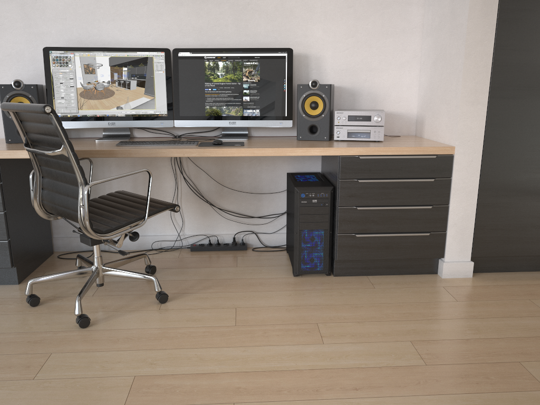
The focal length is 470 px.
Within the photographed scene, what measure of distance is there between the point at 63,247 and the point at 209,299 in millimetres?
1284

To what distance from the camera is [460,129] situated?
2480mm

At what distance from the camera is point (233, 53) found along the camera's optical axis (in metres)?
2.77

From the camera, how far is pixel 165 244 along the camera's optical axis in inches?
124

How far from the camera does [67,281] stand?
263cm

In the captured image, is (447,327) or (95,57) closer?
(447,327)

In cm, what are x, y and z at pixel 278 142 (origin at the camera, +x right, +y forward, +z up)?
(5, 269, 34)

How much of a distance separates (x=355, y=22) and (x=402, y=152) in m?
0.95

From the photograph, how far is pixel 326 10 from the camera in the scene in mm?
2862

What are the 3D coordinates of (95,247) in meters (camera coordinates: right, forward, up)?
(-0.88, 2.36, -0.23)

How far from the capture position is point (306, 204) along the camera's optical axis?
2566 millimetres

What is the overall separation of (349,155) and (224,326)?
1.09 m

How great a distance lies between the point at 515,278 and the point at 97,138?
2.61 meters

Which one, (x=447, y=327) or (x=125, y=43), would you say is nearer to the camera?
(x=447, y=327)

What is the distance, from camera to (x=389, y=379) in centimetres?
174

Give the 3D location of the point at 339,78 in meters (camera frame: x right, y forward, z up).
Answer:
(0.44, 2.97, 0.78)

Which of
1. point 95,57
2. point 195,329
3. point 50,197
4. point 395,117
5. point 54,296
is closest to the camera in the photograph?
point 195,329

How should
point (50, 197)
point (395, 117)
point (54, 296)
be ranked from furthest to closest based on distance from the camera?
point (395, 117) → point (54, 296) → point (50, 197)

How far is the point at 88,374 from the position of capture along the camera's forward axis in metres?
1.78

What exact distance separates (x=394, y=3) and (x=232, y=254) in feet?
6.12

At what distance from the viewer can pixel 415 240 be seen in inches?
103

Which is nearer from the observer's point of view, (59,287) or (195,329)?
(195,329)

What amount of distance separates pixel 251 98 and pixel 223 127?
0.29 metres
